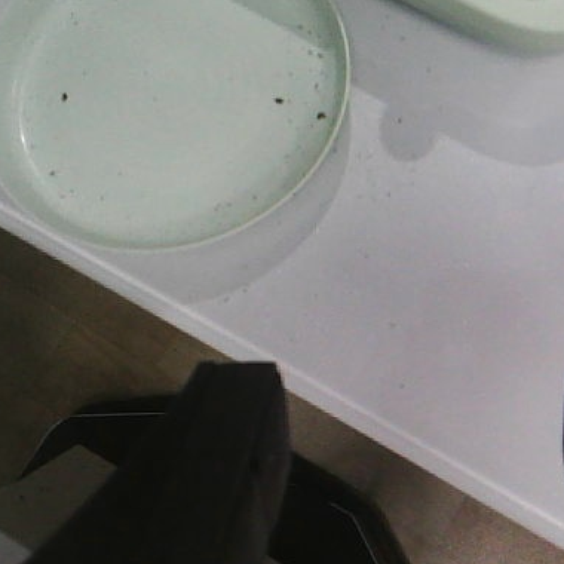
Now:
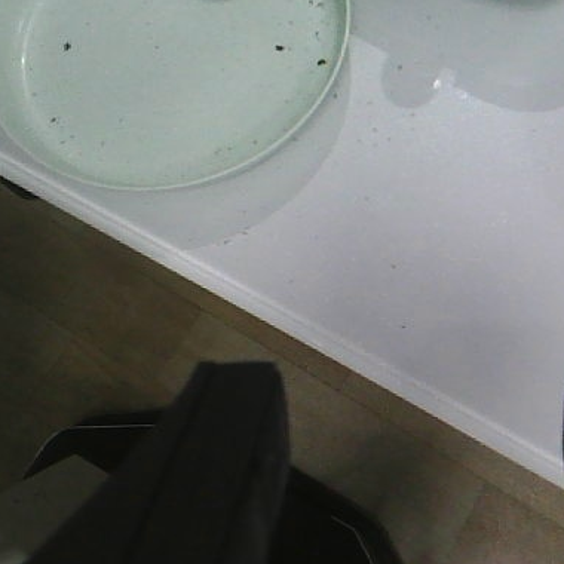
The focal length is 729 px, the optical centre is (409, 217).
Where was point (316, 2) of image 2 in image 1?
[316, 52]
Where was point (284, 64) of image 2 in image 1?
[283, 117]
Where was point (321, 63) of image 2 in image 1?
[320, 116]
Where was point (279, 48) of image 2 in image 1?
[278, 100]
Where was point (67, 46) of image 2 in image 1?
[64, 96]
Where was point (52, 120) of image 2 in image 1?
[51, 174]
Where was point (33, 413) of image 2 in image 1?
[36, 398]
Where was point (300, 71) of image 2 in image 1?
[300, 125]
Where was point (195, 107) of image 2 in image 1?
[195, 162]
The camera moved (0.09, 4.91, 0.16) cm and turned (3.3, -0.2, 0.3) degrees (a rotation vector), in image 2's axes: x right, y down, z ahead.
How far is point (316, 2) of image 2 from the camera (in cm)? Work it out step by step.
Match in image 1: (316, 52)
Lens distortion: small
Without the rotation = (316, 52) rotated by (-3.3, 0.2, -0.3) degrees = (319, 96)
Parallax in y = 96 - 2 = 94 px
Pixels from centre = 96 - 217 = -121 px
Depth = (focal length × move down - pixels from centre × move ahead) / parallax = (729 × 4.91 - (-121) × 0.16) / 94 = (3579.39 - (-19.36)) / 94 = 3598.75 / 94 = 38.3 cm
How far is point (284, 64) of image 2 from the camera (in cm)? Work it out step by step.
Match in image 1: (283, 117)
Lens distortion: small
Without the rotation = (283, 117) rotated by (-3.3, 0.2, -0.3) degrees = (286, 160)
Parallax in y = 160 - 64 = 96 px
Pixels from centre = 160 - 217 = -57 px
Depth = (focal length × move down - pixels from centre × move ahead) / parallax = (729 × 4.91 - (-57) × 0.16) / 96 = (3579.39 - (-9.12)) / 96 = 3588.51 / 96 = 37.4 cm
